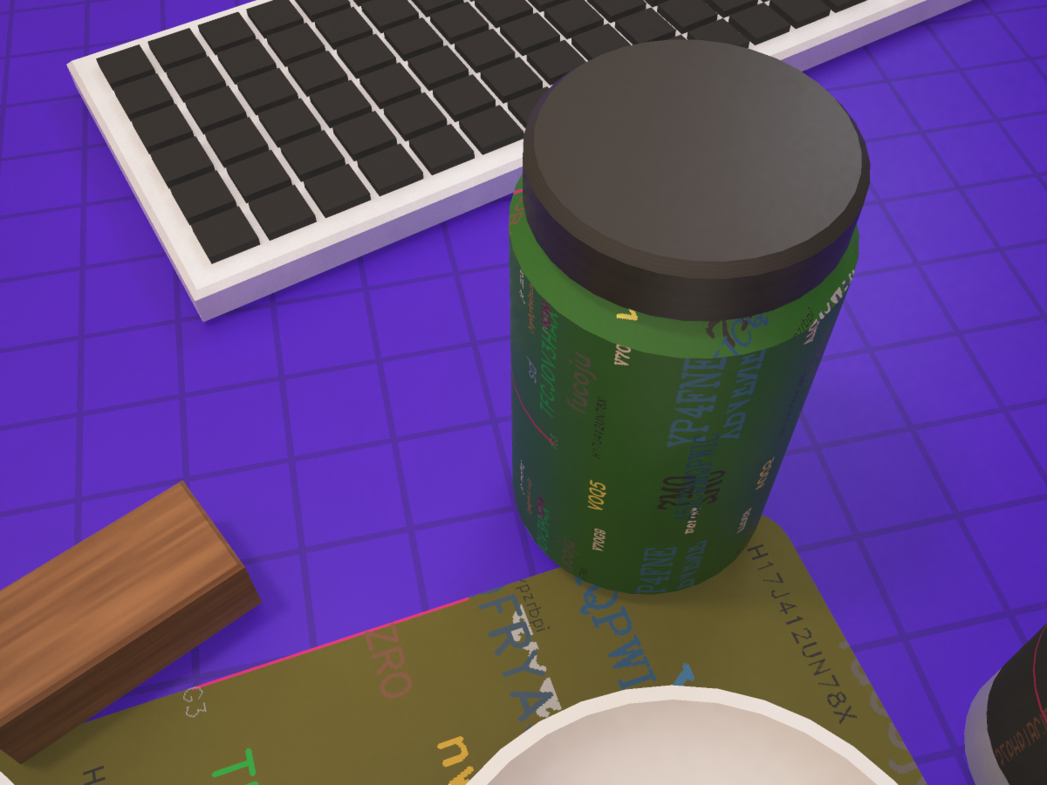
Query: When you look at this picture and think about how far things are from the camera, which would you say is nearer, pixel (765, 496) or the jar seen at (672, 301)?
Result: The jar seen at (672, 301)
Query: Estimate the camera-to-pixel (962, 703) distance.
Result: 0.257 m
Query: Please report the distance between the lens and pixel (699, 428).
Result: 0.204 m
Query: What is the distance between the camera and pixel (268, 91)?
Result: 0.363 m
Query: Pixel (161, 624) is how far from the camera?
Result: 0.246 m
